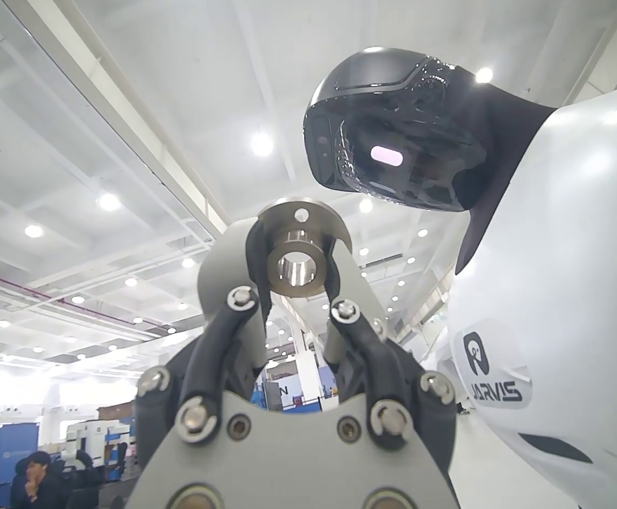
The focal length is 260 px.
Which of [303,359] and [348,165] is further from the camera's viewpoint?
[303,359]

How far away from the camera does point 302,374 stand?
7.074 meters

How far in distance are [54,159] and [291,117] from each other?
12.581 feet

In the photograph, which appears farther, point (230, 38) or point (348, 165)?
point (230, 38)

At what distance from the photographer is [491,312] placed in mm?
194

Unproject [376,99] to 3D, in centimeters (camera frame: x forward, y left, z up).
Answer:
(26.7, -7.1, 16.2)

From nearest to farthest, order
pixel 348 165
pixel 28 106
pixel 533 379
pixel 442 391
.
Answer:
pixel 442 391 < pixel 533 379 < pixel 348 165 < pixel 28 106

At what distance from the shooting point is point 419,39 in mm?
3616

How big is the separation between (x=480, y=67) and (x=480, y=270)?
5545 millimetres

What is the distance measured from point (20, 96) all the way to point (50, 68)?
682 millimetres

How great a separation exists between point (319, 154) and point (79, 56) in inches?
157.23

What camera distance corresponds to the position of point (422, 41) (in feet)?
11.949

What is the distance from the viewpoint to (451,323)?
0.259m

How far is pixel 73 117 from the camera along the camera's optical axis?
3176 millimetres

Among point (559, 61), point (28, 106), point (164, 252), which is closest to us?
point (28, 106)

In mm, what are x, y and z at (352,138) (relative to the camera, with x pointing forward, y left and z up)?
(300, -51, 135)

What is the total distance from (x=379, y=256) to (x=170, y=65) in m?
6.805

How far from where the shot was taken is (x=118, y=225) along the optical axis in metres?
4.893

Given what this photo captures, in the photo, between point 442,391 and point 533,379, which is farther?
point 533,379

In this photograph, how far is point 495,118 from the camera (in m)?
0.245

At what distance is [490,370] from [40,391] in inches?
363.04

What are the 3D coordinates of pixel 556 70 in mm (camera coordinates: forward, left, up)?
(4030, -4155, 3073)

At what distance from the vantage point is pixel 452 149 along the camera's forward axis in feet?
0.863
